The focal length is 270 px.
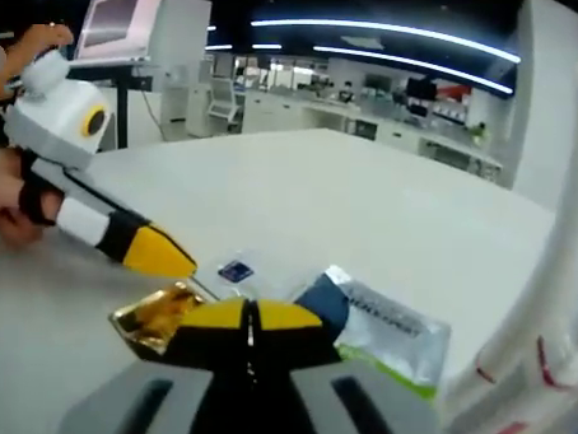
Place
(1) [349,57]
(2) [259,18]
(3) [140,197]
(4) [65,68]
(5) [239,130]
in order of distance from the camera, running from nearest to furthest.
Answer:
1. (4) [65,68]
2. (3) [140,197]
3. (5) [239,130]
4. (2) [259,18]
5. (1) [349,57]

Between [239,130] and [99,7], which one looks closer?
[99,7]

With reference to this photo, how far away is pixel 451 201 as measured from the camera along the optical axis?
481 mm

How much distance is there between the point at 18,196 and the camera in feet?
0.339

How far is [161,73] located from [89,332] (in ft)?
15.056

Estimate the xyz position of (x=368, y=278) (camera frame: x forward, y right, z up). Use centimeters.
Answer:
(23.3, 7.3, -5.6)

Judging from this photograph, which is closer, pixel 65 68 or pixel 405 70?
pixel 65 68

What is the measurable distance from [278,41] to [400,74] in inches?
104.59

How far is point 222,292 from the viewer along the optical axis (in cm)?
18.9

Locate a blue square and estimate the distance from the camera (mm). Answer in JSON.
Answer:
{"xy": [238, 269], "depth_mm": 215}

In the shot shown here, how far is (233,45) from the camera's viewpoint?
4.674 m

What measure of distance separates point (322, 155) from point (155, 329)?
542 millimetres

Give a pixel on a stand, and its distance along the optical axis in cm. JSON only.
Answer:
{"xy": [122, 96], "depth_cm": 61.2}

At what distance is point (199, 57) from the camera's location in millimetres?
3852

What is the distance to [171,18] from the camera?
3.199 meters

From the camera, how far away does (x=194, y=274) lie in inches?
7.78

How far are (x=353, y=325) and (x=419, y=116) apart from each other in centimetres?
505.2

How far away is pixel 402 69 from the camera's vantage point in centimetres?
439.4

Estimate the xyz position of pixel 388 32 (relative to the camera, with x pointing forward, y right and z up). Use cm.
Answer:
(385.1, 202.1, 328.6)
